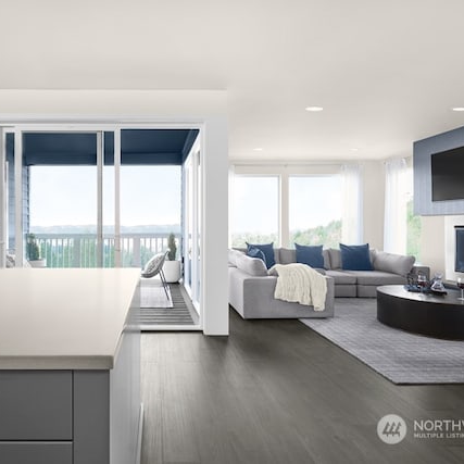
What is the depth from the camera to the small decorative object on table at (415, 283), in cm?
501.6
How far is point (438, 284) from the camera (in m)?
4.875
